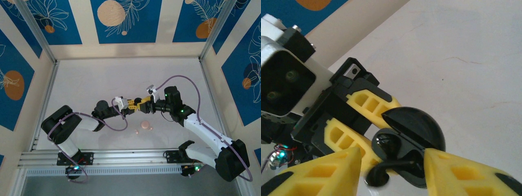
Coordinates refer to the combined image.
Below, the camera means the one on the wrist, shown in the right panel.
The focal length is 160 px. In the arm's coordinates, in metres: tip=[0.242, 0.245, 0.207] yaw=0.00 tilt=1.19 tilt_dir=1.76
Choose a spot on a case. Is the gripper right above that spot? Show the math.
Case: pixel (418, 122)
Going straight down, the gripper lands at: (396, 158)
Gap right in the image ≈ 0.018 m
Gap up in the image ≈ 0.014 m
Image right, in the arm's axes = (cos(yaw), sin(yaw)) = (cos(0.00), sin(0.00)) = (1.000, 0.000)
Image up, in the arm's axes = (-sin(yaw), cos(yaw)) = (0.000, 1.000)
Move = gap right × image right + gap up × image up = 0.018 × (1.000, 0.000) + 0.014 × (0.000, 1.000) = (0.018, 0.014) m
New position = tip + move = (0.242, 0.245) + (0.018, 0.014) = (0.260, 0.259) m
Distance to move = √(0.018² + 0.014²) = 0.023 m
Lined up (within 0.02 m)? 0.023 ≥ 0.02, so no
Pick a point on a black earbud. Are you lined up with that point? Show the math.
Black earbud: pixel (378, 177)
Going straight down, the gripper lands at: (396, 158)
Gap right in the image ≈ -0.013 m
Gap up in the image ≈ -0.010 m
Image right, in the arm's axes = (cos(yaw), sin(yaw)) = (cos(0.00), sin(0.00)) = (1.000, 0.000)
Image up, in the arm's axes = (-sin(yaw), cos(yaw)) = (0.000, 1.000)
Move = gap right × image right + gap up × image up = -0.013 × (1.000, 0.000) + (-0.010) × (0.000, 1.000) = (-0.013, -0.010) m
New position = tip + move = (0.242, 0.245) + (-0.013, -0.010) = (0.229, 0.235) m
Distance to move = √((-0.013)² + (-0.010)²) = 0.016 m
Lined up (within 0.02 m)? 0.016 < 0.02, so yes
